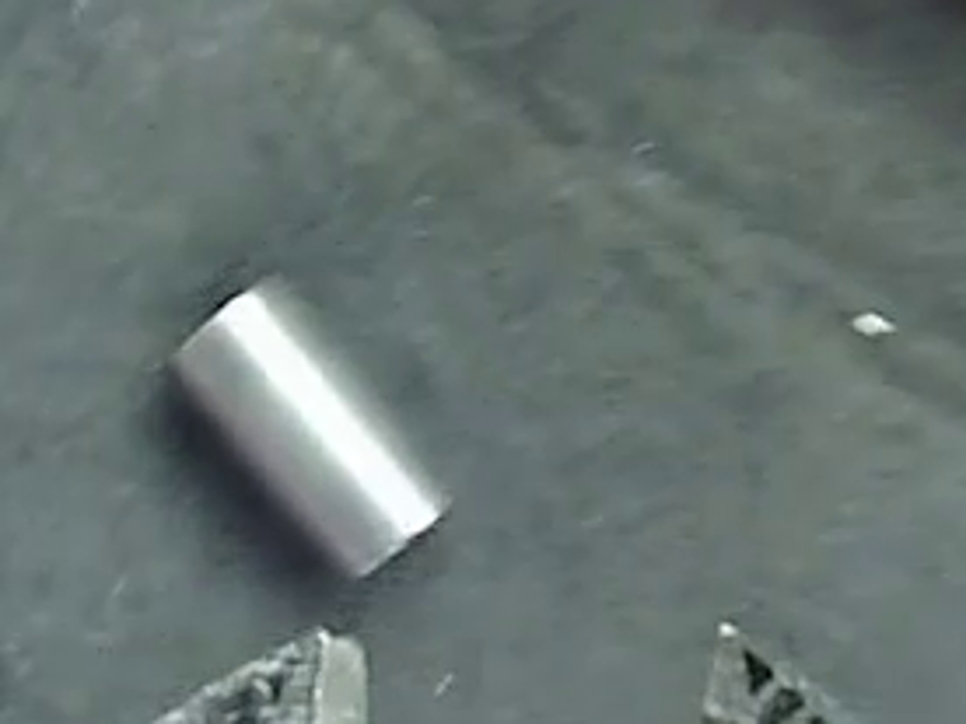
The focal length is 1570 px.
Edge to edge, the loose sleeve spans 1.8 cm.
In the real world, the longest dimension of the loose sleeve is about 3.6 cm.
